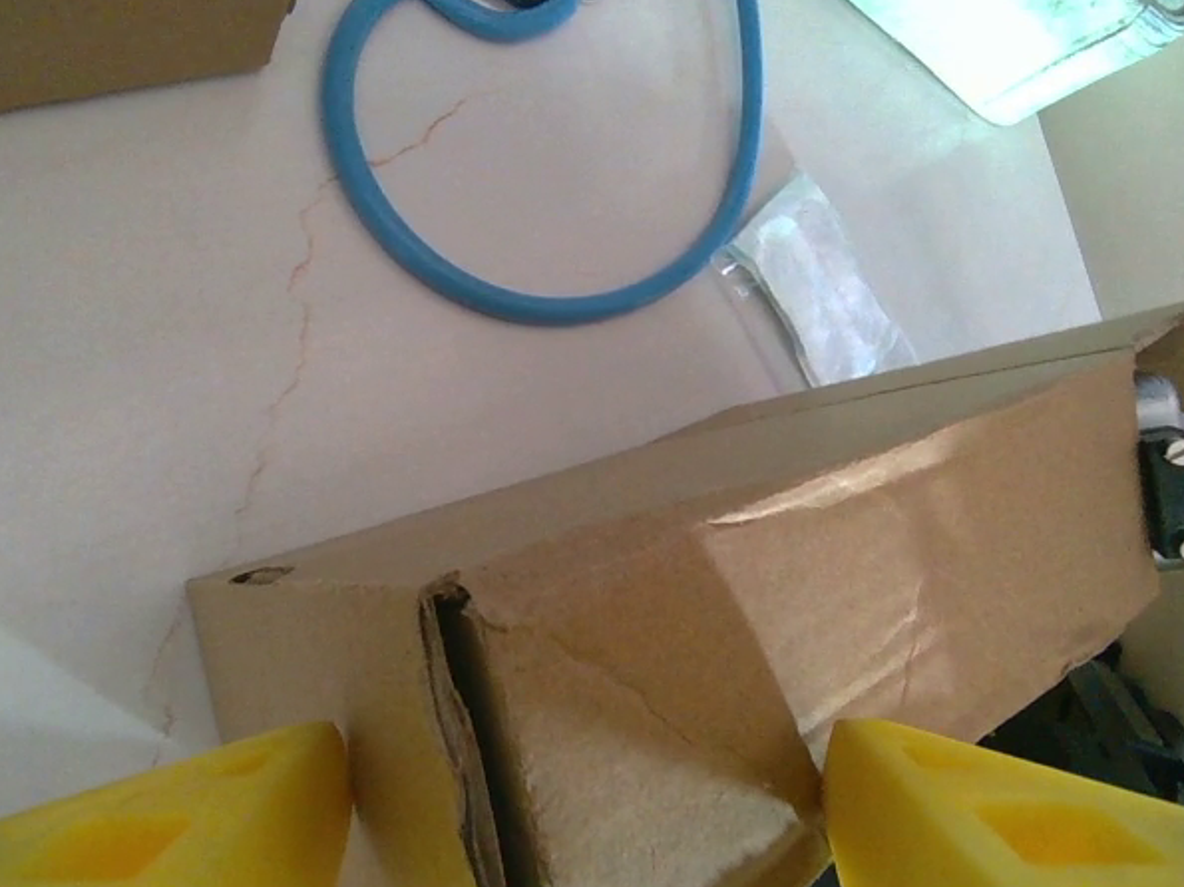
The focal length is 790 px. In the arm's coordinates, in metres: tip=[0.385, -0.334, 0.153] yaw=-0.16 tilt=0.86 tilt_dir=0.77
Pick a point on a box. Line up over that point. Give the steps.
Box: at (588, 671)
Going straight down, the gripper lands at: (587, 761)
Error right in the picture ≈ -0.008 m
Error up in the picture ≈ 0.012 m
Picture right, in the arm's axes = (cos(yaw), sin(yaw)) = (cos(-0.16), sin(-0.16)) = (0.987, -0.159)
Picture up, in the arm's axes = (-sin(yaw), cos(yaw)) = (0.159, 0.987)
Move = error right * picture right + error up * picture up = -0.008 * (0.987, -0.159) + 0.012 * (0.159, 0.987) = (-0.006, 0.013) m
Goal = tip + move = (0.385, -0.334) + (-0.006, 0.013) = (0.379, -0.321) m
Length of the move = sqrt((-0.006)^2 + 0.013^2) = 0.014 m
Already lined up (within 0.02 m)? 0.014 < 0.02, so yes
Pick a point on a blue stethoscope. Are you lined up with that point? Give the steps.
Blue stethoscope: at (337, 118)
Going straight down, the gripper lands at: (587, 761)
Error right in the picture ≈ -0.001 m
Error up in the picture ≈ 0.160 m
Picture right, in the arm's axes = (cos(yaw), sin(yaw)) = (cos(-0.16), sin(-0.16)) = (0.987, -0.159)
Picture up, in the arm's axes = (-sin(yaw), cos(yaw)) = (0.159, 0.987)
Move = error right * picture right + error up * picture up = -0.001 * (0.987, -0.159) + 0.160 * (0.159, 0.987) = (0.024, 0.158) m
Goal = tip + move = (0.385, -0.334) + (0.024, 0.158) = (0.409, -0.176) m
Length of the move = sqrt(0.024^2 + 0.158^2) = 0.160 m
Lined up (within 0.02 m)? 0.160 >= 0.02, so no
